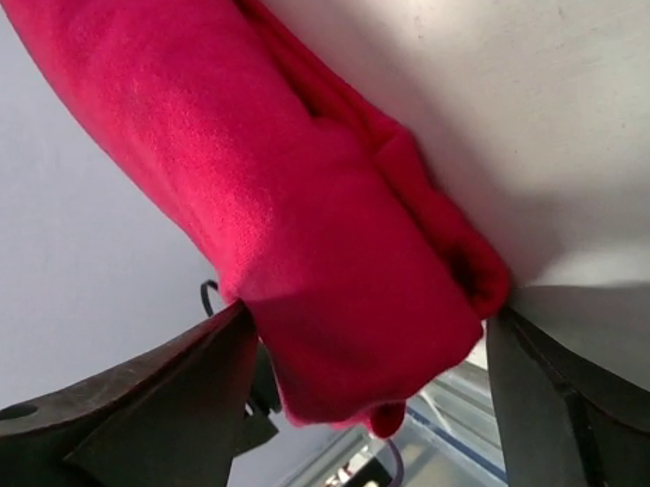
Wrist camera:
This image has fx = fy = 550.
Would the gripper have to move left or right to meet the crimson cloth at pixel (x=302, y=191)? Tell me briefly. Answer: Should be left.
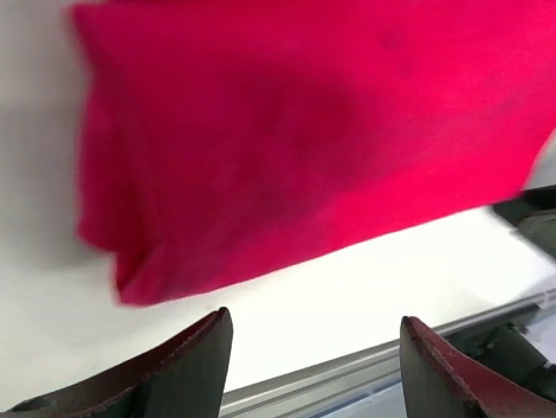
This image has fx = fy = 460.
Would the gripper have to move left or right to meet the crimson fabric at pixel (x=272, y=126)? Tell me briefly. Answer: Should be left.
